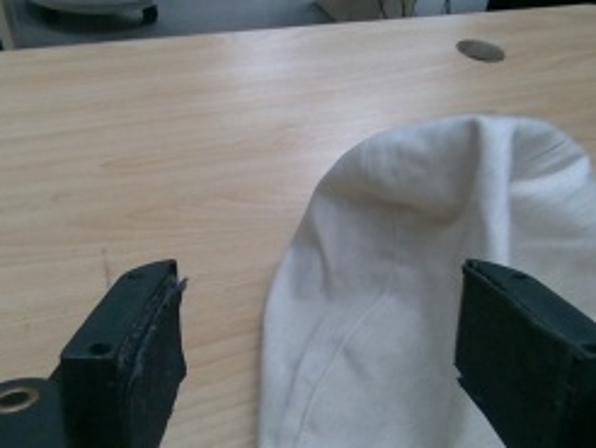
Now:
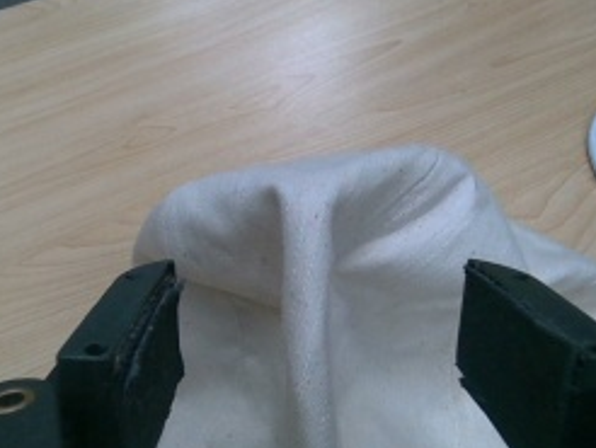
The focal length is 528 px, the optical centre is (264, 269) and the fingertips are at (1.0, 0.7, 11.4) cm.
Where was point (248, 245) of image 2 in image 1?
[441, 162]
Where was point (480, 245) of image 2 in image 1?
[590, 201]
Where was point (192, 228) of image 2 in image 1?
[398, 150]
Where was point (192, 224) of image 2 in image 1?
[399, 147]
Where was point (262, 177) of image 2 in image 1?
[463, 116]
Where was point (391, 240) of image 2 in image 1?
[532, 181]
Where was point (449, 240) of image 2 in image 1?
[570, 191]
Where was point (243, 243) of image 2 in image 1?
[438, 160]
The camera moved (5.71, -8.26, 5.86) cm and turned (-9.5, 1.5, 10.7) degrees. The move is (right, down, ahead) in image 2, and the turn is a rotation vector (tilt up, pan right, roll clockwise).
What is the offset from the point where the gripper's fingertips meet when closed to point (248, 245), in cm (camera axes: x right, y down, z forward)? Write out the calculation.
In image 1: (441, 162)
Lens distortion: small
Corrected for the turn = (441, 162) rotated by (9.5, -1.5, -10.7) degrees = (403, 37)
Shift in y = 37 - 245 = -208 px
Pixels from centre = 37 - 269 = -232 px
Depth = (focal length * move down - pixels from centre * move ahead) / shift = (528 * (-8.26) - (-232) * 5.86) / (-208) = (-4361.28 - (-1359.52)) / (-208) = -3001.76 / (-208) = 14.4 cm
Right of the camera = (x - centre x) * depth / focal length = (248 - 264) * 14.4 / 528 = -0.4 cm
Down from the camera = (y - centre y) * depth / focal length = (245 - 269) * 14.4 / 528 = -0.7 cm
Offset = (right, down, depth) - fingertips = (-0.4, -0.7, 14.4) - (1.0, 0.7, 11.4) = (-1.4, -1.4, 3.0) cm
Between the fingers? no
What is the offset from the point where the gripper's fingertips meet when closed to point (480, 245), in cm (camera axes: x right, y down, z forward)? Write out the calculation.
In image 1: (590, 201)
Lens distortion: small
Corrected for the turn = (590, 201) rotated by (9.5, -1.5, -10.7) degrees = (559, 50)
Shift in y = 50 - 245 = -195 px
Pixels from centre = 50 - 269 = -219 px
Depth = (focal length * move down - pixels from centre * move ahead) / shift = (528 * (-8.26) - (-219) * 5.86) / (-195) = (-4361.28 - (-1283.34)) / (-195) = -3077.94 / (-195) = 15.8 cm
Right of the camera = (x - centre x) * depth / focal length = (480 - 264) * 15.8 / 528 = 6.5 cm
Down from the camera = (y - centre y) * depth / focal length = (245 - 269) * 15.8 / 528 = -0.7 cm
Offset = (right, down, depth) - fingertips = (6.5, -0.7, 15.8) - (1.0, 0.7, 11.4) = (5.5, -1.4, 4.4) cm
Between the fingers? no
